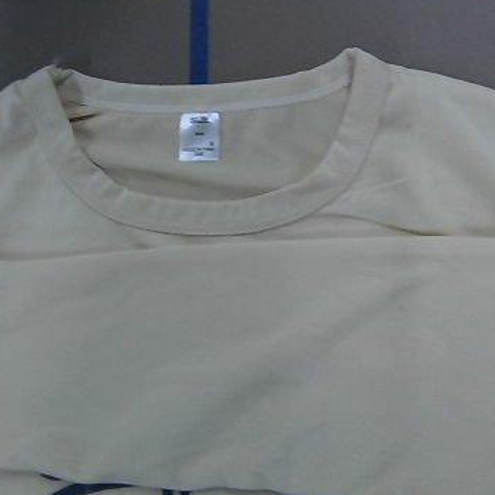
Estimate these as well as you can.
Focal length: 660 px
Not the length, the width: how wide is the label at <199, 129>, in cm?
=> 2.1 cm
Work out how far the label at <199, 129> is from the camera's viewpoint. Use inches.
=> 13.7 in
